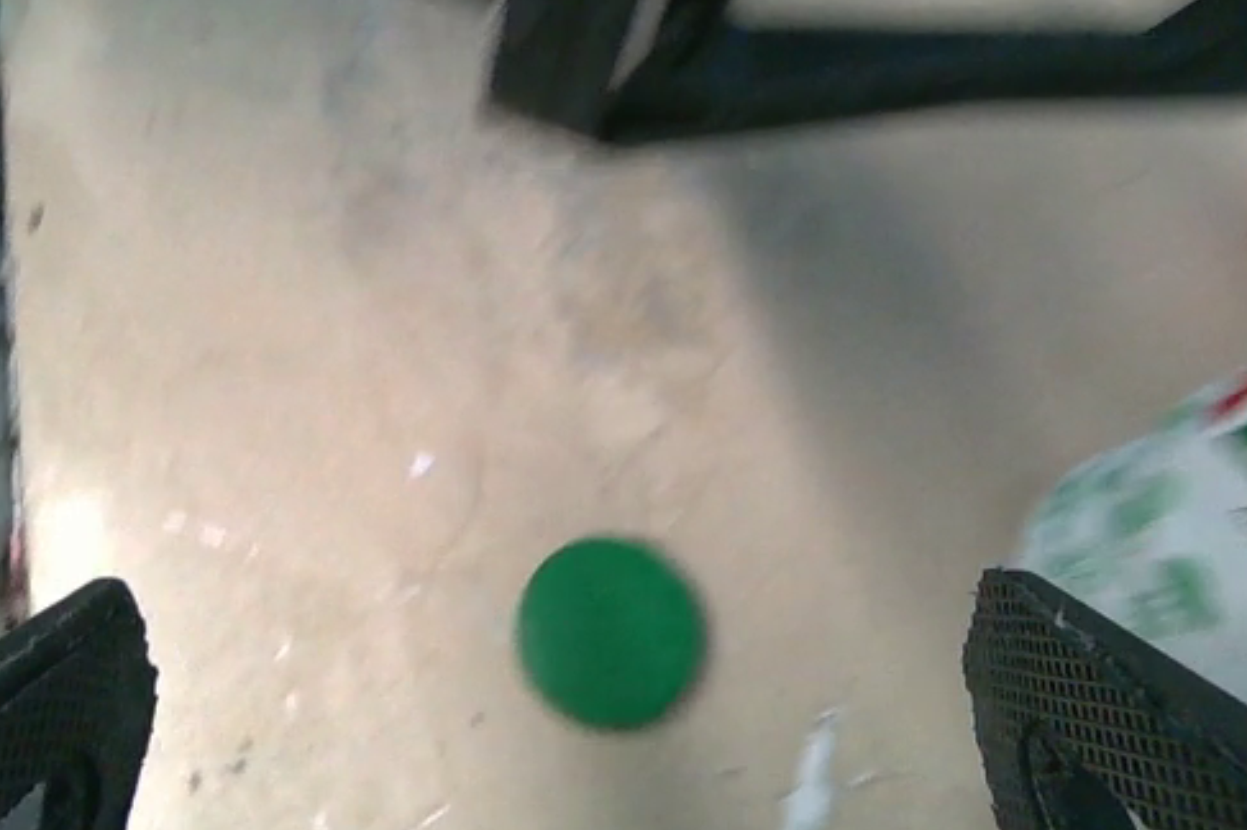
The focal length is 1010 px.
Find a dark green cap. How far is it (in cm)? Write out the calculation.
Position in the image: (610, 631)
Opposite edges: (540, 565), (678, 703)
Size in the image = √((678 - 540)² + (703 - 565)²) = 195 px
Real size ≈ 4.1 cm
Distance from the camera = focal length × real size / size in the image = 1010 × 4.1 / 195 = 21.2 cm
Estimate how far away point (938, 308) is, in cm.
26.8
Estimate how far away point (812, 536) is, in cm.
23.5
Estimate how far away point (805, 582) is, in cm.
23.0
